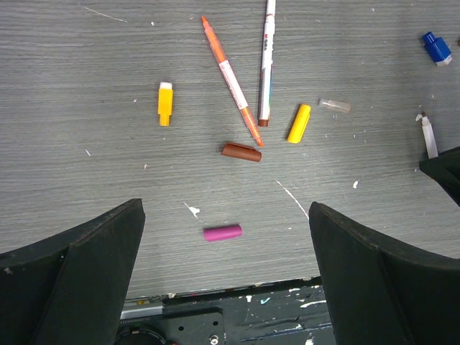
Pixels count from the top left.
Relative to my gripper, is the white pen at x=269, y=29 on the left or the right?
right
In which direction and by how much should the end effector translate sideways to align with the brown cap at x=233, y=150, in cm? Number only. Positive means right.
0.6
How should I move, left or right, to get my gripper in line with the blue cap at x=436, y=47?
right
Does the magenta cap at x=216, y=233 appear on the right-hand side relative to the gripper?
Nope
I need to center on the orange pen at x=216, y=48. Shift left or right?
left
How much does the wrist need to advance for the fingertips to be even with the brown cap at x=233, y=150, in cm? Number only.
11.9
